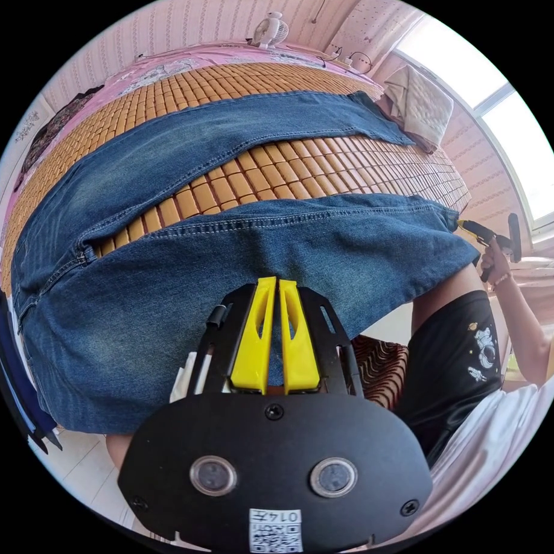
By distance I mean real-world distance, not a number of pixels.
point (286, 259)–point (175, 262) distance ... 10.9cm
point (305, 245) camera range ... 17.5cm
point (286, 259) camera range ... 16.7cm
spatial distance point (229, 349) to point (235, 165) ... 20.8cm
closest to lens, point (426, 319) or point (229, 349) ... point (229, 349)
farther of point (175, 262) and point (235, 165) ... point (235, 165)
